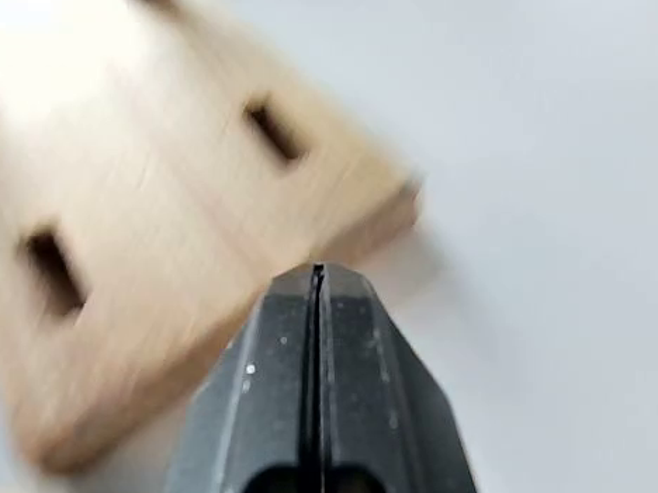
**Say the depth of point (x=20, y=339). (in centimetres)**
Somewhere near 11.7 centimetres.

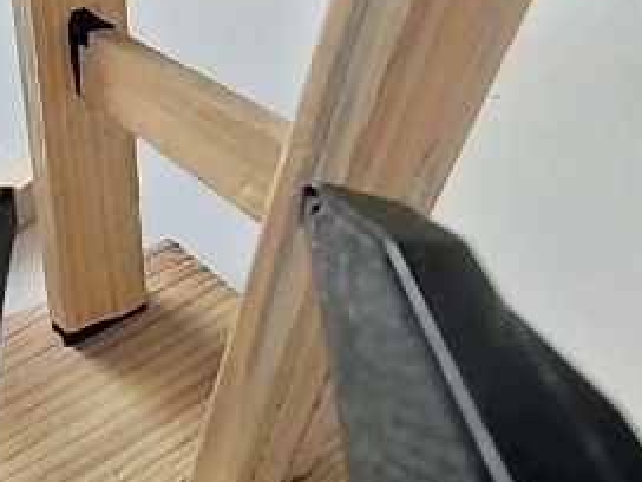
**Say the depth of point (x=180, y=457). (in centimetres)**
Somewhere near 22.7 centimetres.

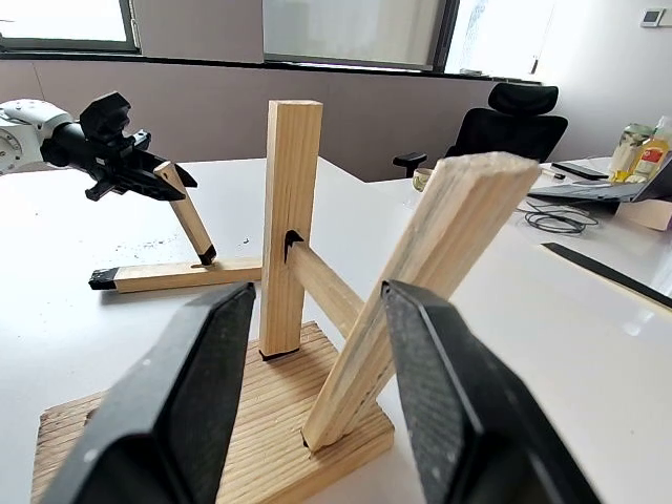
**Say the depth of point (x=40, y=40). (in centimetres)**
Somewhere near 106.1 centimetres.

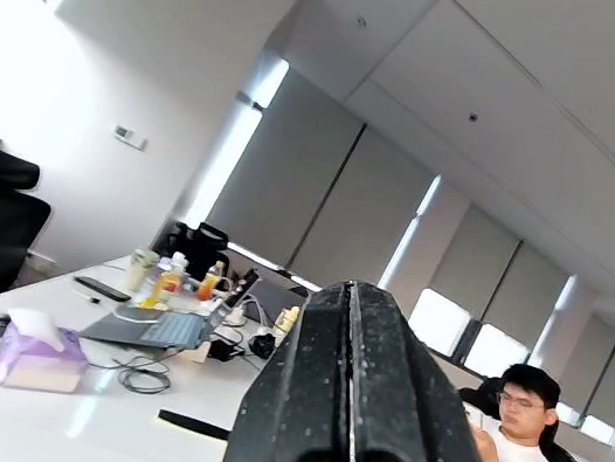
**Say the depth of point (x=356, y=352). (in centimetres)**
Somewhere near 6.4 centimetres.

